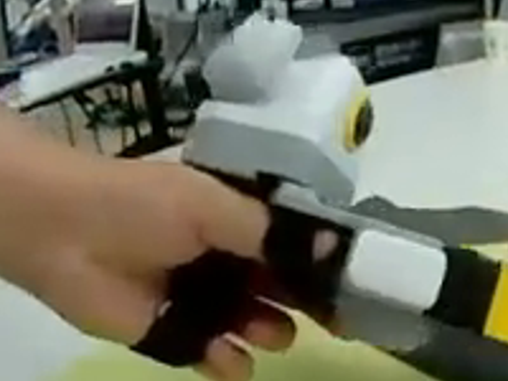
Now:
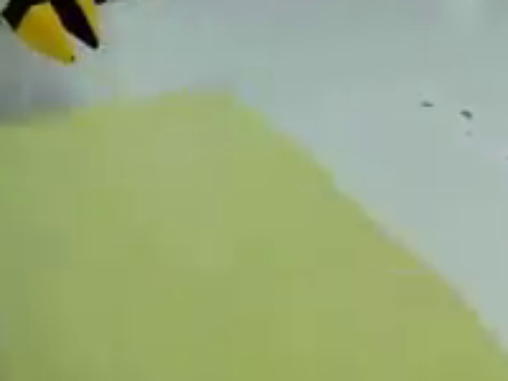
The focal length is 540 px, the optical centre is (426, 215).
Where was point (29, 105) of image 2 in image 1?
hidden
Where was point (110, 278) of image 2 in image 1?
hidden
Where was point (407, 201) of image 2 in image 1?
out of view
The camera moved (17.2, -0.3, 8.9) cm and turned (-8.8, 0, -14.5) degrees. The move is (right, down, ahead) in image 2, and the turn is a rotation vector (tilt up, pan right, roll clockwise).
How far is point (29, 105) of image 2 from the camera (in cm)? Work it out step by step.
Match in image 1: hidden, so can't triangulate
Estimated depth ≈ 35.7 cm
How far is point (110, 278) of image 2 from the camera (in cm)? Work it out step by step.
Match in image 1: hidden, so can't triangulate
Estimated depth ≈ 23.0 cm
